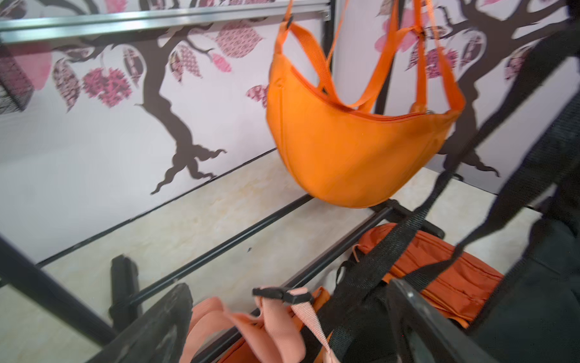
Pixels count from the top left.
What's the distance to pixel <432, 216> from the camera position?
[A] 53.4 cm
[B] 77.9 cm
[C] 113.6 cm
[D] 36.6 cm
[A]
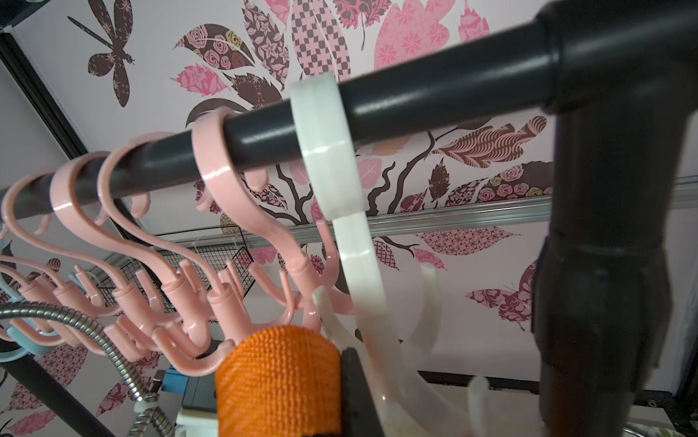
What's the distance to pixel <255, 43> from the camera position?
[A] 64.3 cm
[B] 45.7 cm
[B]
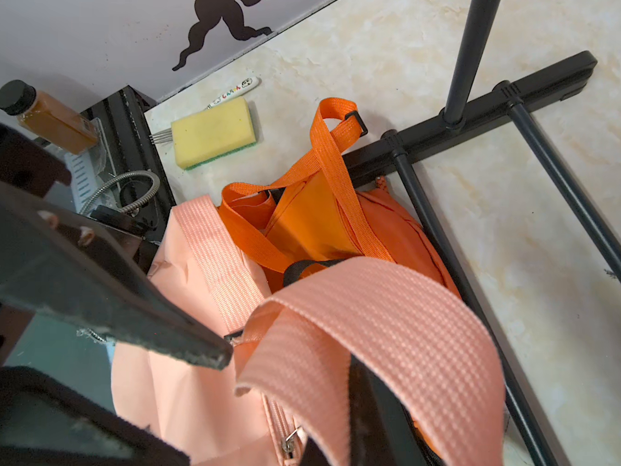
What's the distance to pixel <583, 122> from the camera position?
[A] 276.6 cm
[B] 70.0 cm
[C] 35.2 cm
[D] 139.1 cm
[C]
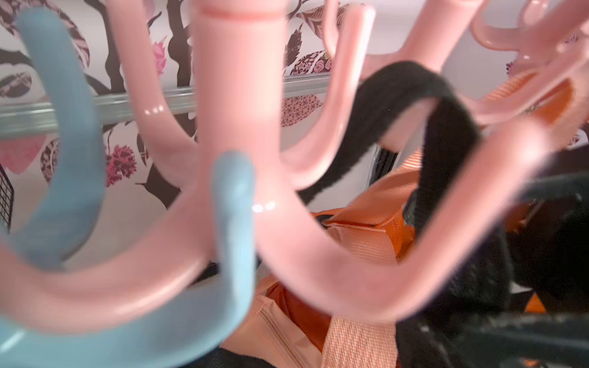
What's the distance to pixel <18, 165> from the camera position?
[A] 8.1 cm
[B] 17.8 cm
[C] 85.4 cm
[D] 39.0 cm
[D]
